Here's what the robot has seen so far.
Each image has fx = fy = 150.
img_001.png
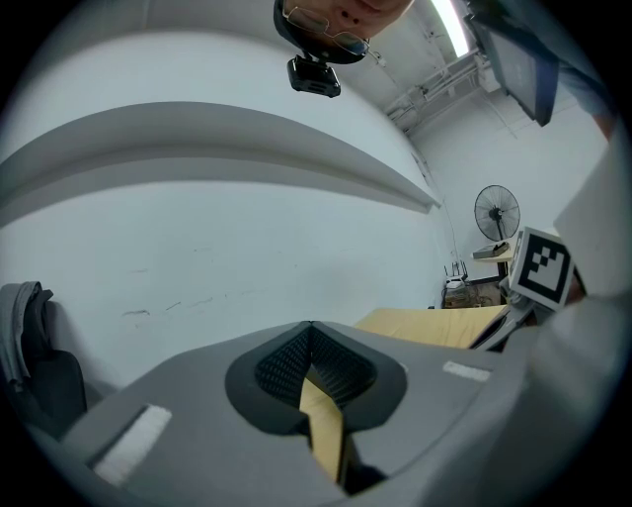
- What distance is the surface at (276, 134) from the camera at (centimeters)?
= 42.2
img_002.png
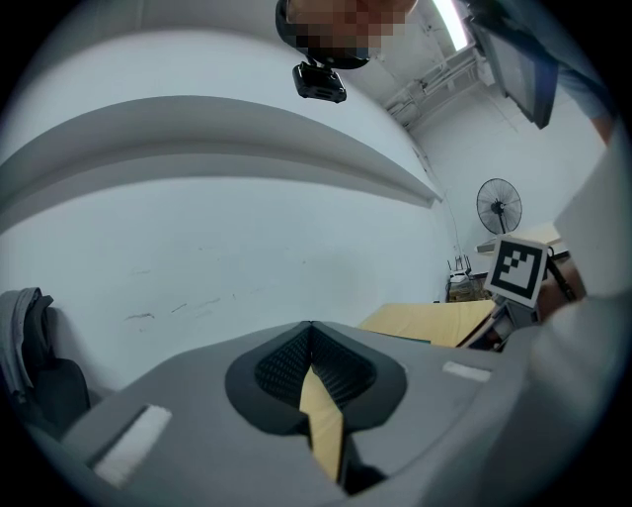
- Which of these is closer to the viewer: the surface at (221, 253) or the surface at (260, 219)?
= surface at (221, 253)
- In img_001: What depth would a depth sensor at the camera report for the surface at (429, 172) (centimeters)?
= 196.5
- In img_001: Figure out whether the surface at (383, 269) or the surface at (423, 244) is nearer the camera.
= surface at (383, 269)
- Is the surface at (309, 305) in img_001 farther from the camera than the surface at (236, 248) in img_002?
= yes
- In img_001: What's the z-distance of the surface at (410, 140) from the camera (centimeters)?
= 200.0
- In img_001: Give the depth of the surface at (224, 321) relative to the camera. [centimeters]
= 30.5
